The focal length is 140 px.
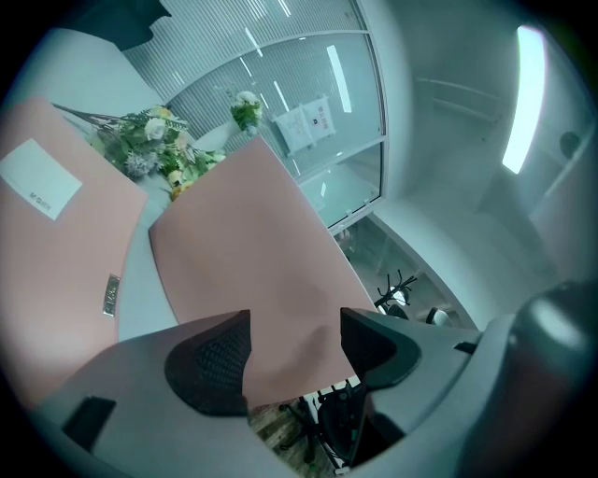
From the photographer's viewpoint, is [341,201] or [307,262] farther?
[341,201]

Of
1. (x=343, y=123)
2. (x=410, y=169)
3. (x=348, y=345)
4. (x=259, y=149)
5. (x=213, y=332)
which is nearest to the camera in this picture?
(x=213, y=332)

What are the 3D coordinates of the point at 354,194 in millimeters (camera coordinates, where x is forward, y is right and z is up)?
(2019, 880, 725)

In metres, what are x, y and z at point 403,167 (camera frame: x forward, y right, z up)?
(1.659, 1.567, 1.102)

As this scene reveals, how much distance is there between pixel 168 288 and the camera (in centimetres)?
14.6

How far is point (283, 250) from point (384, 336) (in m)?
0.099

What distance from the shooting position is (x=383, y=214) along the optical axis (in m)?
2.020

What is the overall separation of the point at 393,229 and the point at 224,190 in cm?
225.7

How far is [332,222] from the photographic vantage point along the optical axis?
6.617 ft

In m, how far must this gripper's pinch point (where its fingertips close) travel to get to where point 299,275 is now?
0.028

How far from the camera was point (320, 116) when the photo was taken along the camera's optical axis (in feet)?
3.058

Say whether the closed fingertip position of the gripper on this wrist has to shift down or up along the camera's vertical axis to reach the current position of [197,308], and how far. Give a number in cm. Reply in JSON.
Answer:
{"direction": "down", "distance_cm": 2.4}

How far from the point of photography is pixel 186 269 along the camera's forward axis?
14.4cm

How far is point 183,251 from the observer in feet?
0.487

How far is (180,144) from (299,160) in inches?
43.46

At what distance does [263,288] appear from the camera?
4.82 inches

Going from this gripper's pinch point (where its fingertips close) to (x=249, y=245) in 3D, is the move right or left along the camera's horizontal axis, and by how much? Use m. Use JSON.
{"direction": "left", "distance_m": 0.055}

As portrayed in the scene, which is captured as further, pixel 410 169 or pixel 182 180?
pixel 410 169

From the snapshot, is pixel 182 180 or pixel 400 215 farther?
pixel 400 215

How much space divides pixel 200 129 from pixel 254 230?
1149mm

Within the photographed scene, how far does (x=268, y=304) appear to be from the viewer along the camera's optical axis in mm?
126

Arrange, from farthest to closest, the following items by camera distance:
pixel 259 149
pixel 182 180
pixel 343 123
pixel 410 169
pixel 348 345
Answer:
pixel 410 169 > pixel 343 123 > pixel 182 180 > pixel 259 149 > pixel 348 345

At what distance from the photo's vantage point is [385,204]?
2.093 meters

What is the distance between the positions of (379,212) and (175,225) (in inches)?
96.93

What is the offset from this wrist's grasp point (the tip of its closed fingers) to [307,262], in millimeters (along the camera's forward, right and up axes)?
(20, 2, 34)

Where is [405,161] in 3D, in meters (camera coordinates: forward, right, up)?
(1.593, 1.566, 1.178)

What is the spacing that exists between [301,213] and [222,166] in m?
0.130
